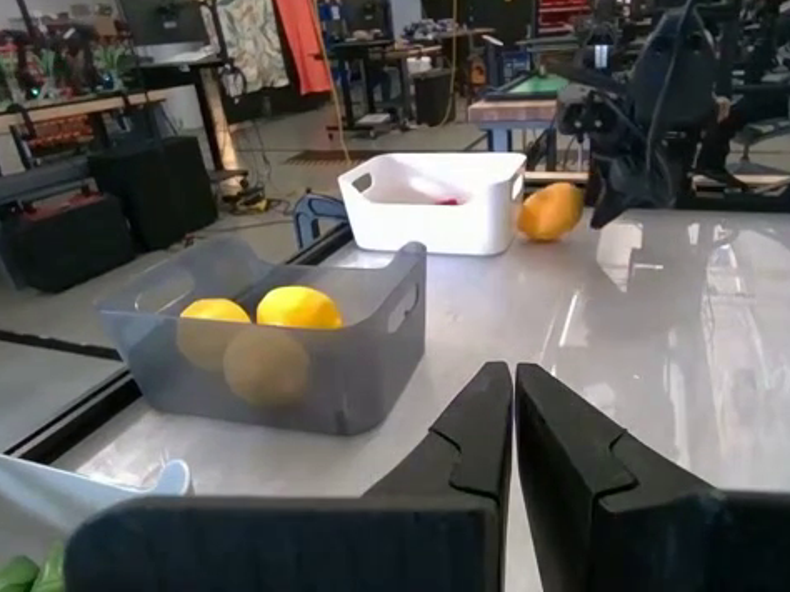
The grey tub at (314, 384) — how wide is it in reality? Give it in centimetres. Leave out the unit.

20.8

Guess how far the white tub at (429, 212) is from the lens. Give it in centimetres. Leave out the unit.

55.6

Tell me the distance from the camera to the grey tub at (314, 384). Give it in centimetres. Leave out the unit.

31.9

